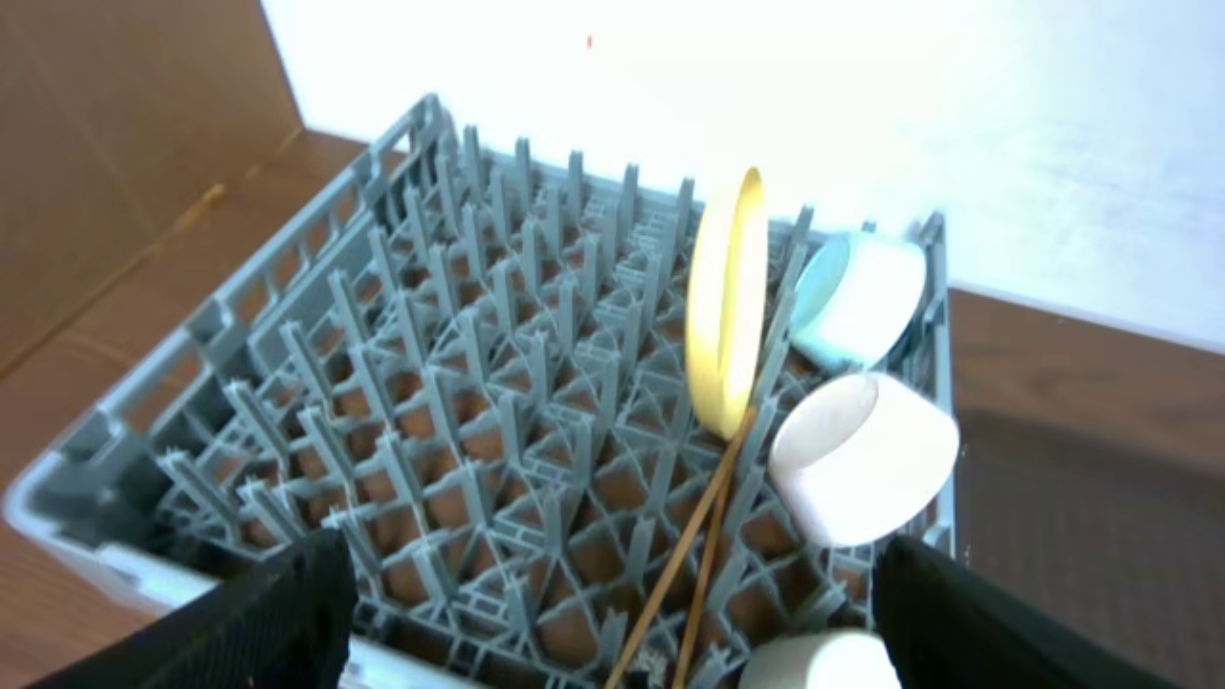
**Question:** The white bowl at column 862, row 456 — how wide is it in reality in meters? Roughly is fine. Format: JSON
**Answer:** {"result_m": 0.10}

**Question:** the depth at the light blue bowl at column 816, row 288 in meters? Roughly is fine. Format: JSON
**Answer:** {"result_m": 0.47}

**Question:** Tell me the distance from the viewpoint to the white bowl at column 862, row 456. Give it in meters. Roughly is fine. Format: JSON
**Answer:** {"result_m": 0.34}

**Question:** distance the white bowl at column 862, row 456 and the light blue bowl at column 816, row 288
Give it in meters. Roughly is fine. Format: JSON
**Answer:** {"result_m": 0.17}

